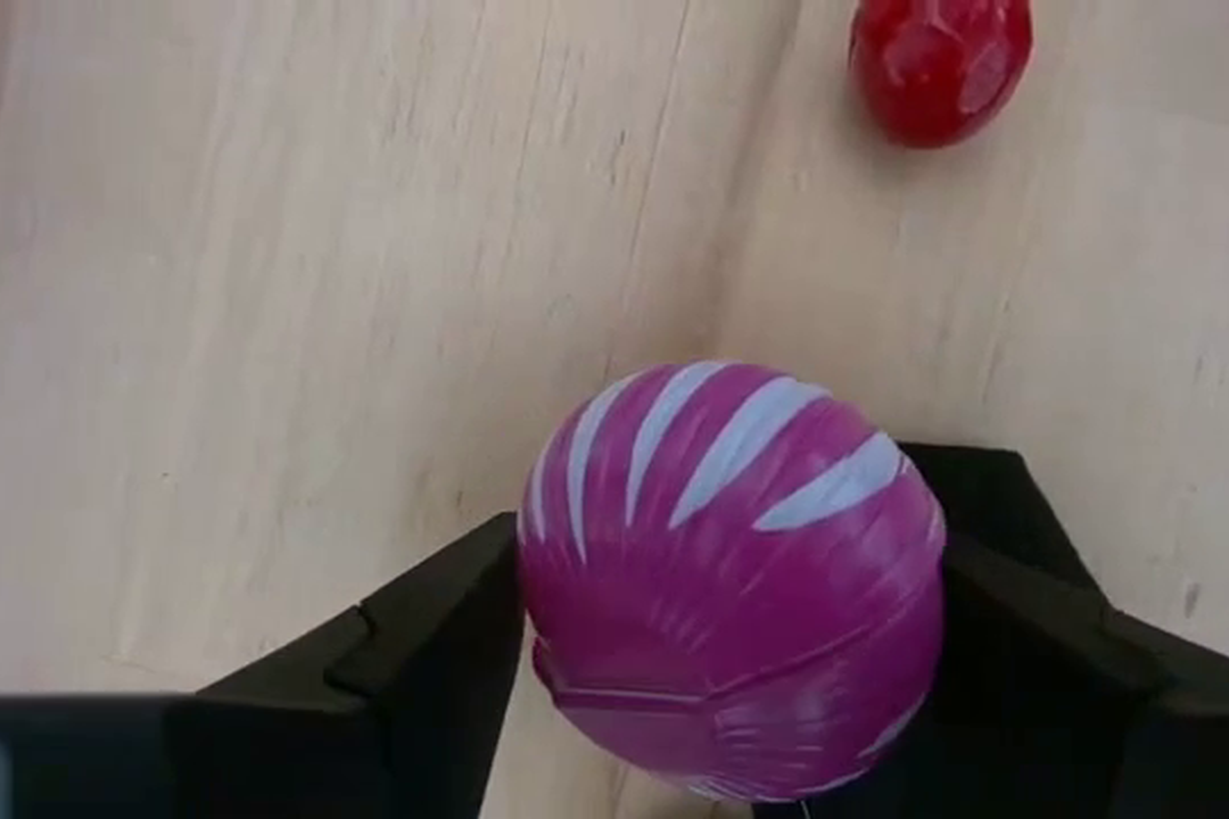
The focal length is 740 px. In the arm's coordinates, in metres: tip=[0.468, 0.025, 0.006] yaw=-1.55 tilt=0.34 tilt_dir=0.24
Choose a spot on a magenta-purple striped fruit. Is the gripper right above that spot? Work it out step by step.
Magenta-purple striped fruit: pixel (733, 578)
Spot straight below the gripper: (716, 542)
Error right in the picture ≈ 0.001 m
Error up in the picture ≈ 0.002 m
Picture right, in the arm's axes = (cos(yaw), sin(yaw)) = (cos(-1.55), sin(-1.55)) = (0.021, -1.000)
Picture up, in the arm's axes = (-sin(yaw), cos(yaw)) = (1.000, 0.021)
Move = error right * picture right + error up * picture up = 0.001 * (0.021, -1.000) + 0.002 * (1.000, 0.021) = (0.002, -0.001) m
New position = tip + move = (0.468, 0.025) + (0.002, -0.001) = (0.470, 0.024) m
Distance to move = sqrt(0.002^2 + (-0.001)^2) = 0.002 m
Lined up (within 0.02 m)? 0.002 < 0.02, so yes
